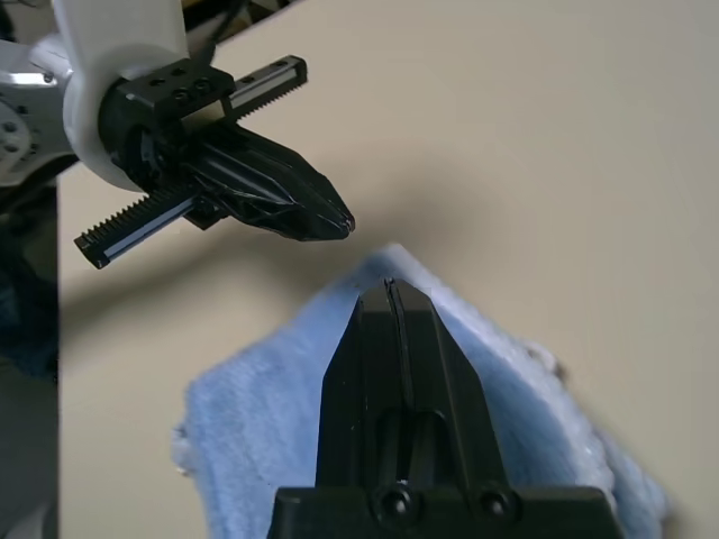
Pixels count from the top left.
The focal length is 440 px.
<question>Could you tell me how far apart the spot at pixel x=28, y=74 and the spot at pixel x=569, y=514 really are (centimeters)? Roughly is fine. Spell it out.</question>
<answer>Twenty-eight centimetres.</answer>
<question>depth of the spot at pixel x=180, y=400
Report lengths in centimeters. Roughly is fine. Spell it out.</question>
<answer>Twenty-six centimetres.</answer>
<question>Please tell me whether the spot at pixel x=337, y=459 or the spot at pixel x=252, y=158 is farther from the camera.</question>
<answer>The spot at pixel x=252, y=158.</answer>
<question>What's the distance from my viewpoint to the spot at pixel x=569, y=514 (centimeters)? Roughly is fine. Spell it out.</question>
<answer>Six centimetres.</answer>
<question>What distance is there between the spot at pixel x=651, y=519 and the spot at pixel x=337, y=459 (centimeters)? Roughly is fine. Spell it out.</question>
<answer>Fourteen centimetres.</answer>
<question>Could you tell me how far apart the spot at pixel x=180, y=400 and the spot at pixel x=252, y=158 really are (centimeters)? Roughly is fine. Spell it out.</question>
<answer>Sixteen centimetres.</answer>
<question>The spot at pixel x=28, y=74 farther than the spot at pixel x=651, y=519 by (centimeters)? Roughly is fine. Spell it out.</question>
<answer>Seven centimetres.</answer>
